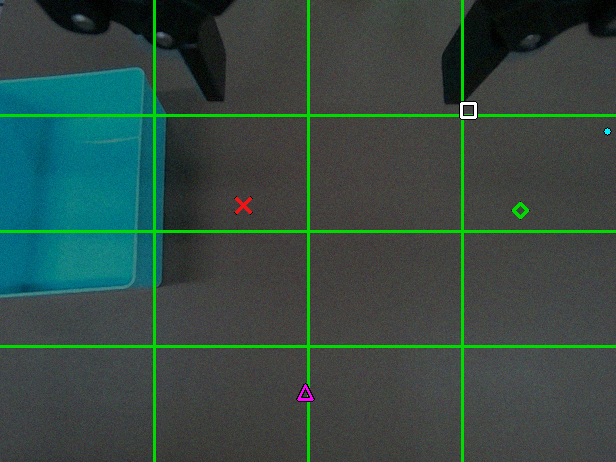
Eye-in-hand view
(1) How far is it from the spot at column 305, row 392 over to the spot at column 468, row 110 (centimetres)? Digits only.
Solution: 50.8
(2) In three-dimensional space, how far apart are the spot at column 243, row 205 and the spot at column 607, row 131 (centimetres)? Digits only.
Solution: 58.9
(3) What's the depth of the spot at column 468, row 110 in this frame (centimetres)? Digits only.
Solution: 60.8
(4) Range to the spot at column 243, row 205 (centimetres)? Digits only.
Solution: 58.8
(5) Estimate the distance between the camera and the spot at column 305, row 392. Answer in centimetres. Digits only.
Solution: 51.7
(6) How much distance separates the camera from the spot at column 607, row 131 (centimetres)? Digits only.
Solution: 58.6
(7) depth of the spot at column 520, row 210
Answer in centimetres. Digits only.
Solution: 56.3
